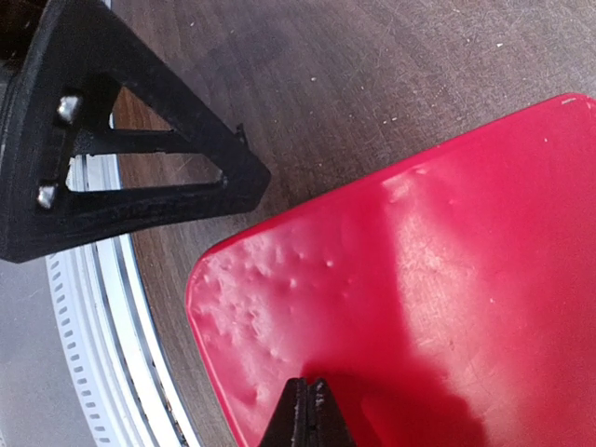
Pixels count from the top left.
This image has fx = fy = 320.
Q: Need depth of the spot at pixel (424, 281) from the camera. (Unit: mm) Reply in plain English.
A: From where the picture was taken, the spot at pixel (424, 281) is about 84 mm away.
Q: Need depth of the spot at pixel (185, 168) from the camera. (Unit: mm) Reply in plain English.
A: From where the picture was taken, the spot at pixel (185, 168) is about 197 mm away.
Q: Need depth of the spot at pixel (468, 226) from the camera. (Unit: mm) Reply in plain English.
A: From where the picture was taken, the spot at pixel (468, 226) is about 83 mm away.
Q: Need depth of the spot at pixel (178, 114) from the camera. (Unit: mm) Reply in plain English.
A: From where the picture was taken, the spot at pixel (178, 114) is about 68 mm away.
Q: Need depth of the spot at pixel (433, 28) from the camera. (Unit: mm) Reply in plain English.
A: From where the picture was taken, the spot at pixel (433, 28) is about 160 mm away.
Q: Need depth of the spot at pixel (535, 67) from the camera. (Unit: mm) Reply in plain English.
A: From where the picture was taken, the spot at pixel (535, 67) is about 138 mm away.
